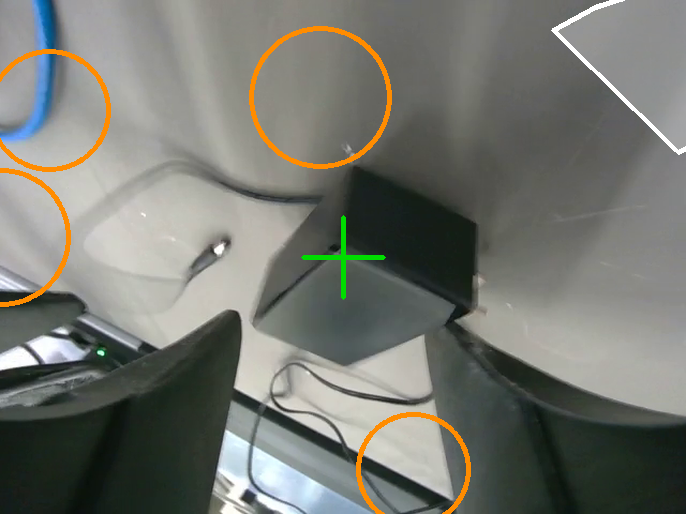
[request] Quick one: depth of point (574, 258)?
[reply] 12.5 centimetres
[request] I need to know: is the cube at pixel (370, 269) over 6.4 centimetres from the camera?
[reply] Yes
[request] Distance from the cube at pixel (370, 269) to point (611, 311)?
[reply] 8.2 centimetres
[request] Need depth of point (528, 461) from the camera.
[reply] 7.0 centimetres
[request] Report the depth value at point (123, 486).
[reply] 6.7 centimetres
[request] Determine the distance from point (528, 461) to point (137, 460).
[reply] 6.7 centimetres
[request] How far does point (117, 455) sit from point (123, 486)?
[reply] 0.7 centimetres
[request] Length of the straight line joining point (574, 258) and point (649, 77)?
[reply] 5.4 centimetres
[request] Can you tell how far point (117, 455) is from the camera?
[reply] 6.5 centimetres
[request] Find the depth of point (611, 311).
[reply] 13.2 centimetres
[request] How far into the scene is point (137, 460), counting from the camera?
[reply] 7.2 centimetres
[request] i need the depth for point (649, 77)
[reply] 8.6 centimetres
